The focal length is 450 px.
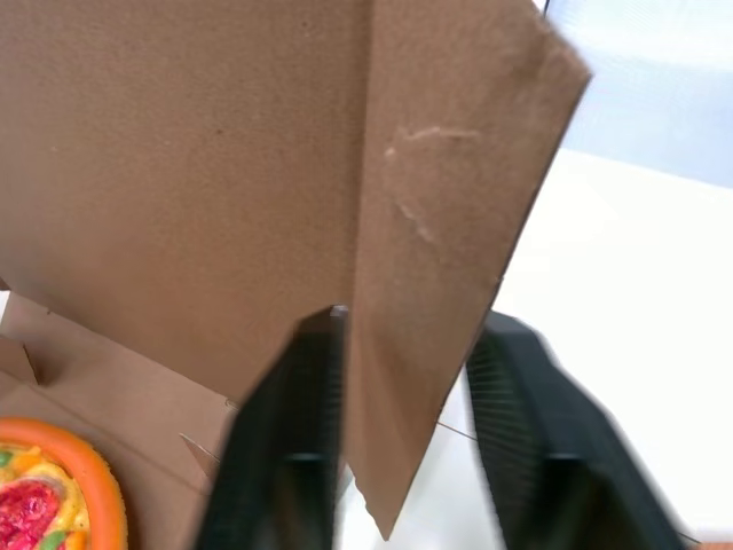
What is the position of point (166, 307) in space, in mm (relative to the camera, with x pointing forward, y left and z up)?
(186, 84, -13)

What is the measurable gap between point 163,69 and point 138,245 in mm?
78

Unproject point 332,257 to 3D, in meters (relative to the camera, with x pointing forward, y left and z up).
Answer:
(0.112, 0.009, 0.005)

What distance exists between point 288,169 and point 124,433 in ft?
0.62

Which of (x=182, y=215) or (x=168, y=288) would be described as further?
(x=168, y=288)

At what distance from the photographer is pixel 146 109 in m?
0.11

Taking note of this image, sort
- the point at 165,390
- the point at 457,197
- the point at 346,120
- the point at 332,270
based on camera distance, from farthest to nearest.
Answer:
the point at 165,390
the point at 332,270
the point at 346,120
the point at 457,197

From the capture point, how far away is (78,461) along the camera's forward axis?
0.658ft

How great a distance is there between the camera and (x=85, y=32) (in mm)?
99

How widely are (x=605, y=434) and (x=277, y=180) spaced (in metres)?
0.08

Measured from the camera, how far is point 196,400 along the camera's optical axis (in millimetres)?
228

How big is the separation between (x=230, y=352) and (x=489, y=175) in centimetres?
15.2

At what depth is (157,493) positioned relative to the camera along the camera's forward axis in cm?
20.7

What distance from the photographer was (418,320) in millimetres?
79

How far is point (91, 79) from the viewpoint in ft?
0.35

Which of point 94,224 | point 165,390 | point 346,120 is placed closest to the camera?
point 346,120

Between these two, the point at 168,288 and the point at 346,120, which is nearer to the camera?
the point at 346,120

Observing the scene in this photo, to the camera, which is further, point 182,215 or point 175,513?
point 175,513

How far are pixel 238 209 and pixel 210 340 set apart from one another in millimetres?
89

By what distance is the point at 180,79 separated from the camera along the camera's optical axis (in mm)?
96

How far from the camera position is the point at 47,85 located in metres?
0.12

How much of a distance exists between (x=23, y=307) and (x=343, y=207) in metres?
0.27

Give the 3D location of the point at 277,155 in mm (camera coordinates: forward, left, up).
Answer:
(100, 20, 27)
